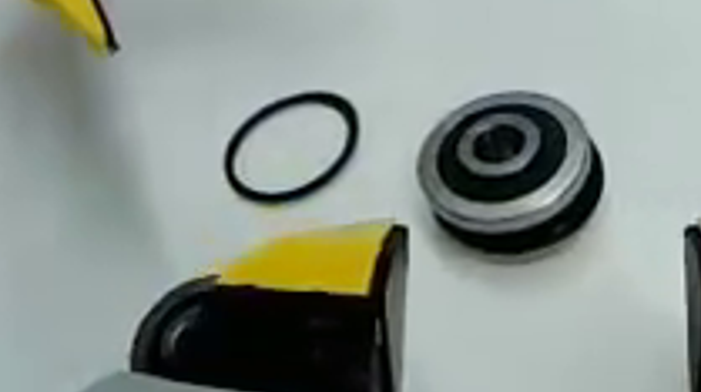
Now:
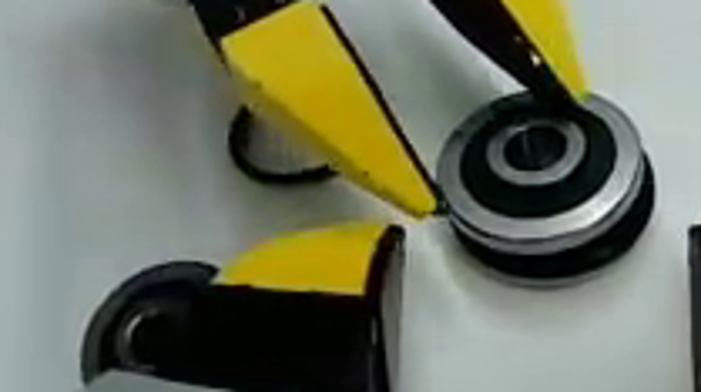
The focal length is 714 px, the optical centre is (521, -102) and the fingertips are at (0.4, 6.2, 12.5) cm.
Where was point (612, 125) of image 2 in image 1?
[561, 119]
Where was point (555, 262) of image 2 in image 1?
[518, 239]
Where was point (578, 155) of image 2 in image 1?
[535, 147]
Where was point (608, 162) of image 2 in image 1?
[561, 150]
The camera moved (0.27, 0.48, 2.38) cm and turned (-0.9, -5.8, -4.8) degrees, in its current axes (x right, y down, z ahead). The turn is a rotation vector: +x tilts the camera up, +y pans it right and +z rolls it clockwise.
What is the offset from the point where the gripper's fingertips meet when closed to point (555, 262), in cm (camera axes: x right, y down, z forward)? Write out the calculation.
Match in image 1: (518, 239)
Lens distortion: significant, but it mostly cancels in the depth
Corrected for the turn = (518, 239) rotated by (0.9, 5.8, 4.8) degrees = (562, 228)
Disparity in y = 228 − 262 = -34 px
Pixels from centre = 228 − (-102) = 330 px
Depth = (focal length × move down − pixels from centre × move ahead) / disparity = (714 × 0.48 − 330 × 2.38) / (-34) = (342.72 − 785.4) / (-34) = -442.68 / (-34) = 13.0 cm
Right of the camera ≈ 0.7 cm
Down from the camera ≈ 7.3 cm
Offset = (right, down, depth) − fingertips = (0.7, 7.3, 13.0) − (0.4, 6.2, 12.5) = (0.3, 1.1, 0.5) cm
Is that point where the fingertips would close? maybe
